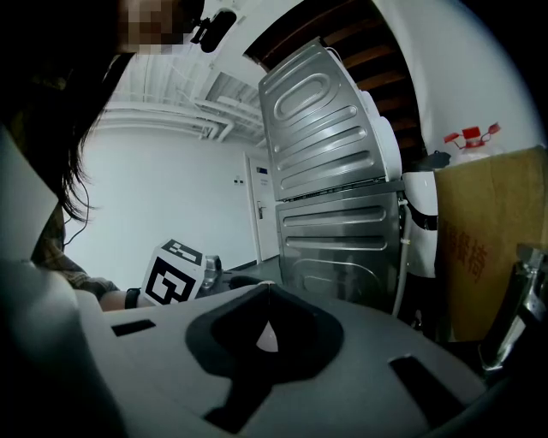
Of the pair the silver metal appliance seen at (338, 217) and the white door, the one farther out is the white door.
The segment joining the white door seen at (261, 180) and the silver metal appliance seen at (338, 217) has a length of 2.117 m.
